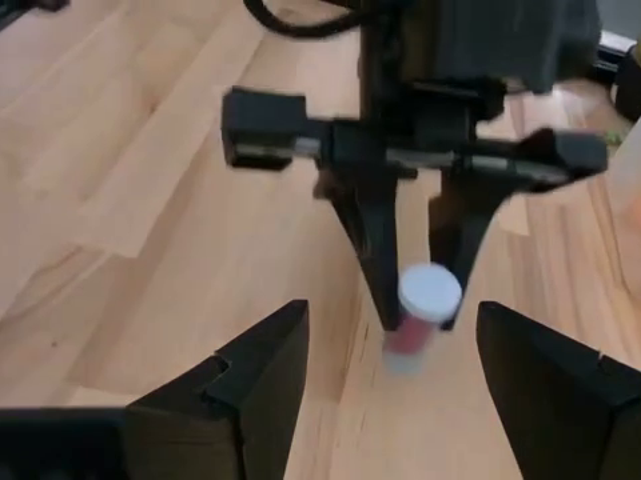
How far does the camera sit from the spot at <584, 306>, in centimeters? approximately 30 centimeters
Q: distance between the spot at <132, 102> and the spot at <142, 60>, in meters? approximately 0.06 meters
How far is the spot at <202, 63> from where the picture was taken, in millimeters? approximately 400 millimeters
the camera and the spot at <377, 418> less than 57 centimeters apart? yes
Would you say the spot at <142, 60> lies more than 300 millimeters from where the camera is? yes
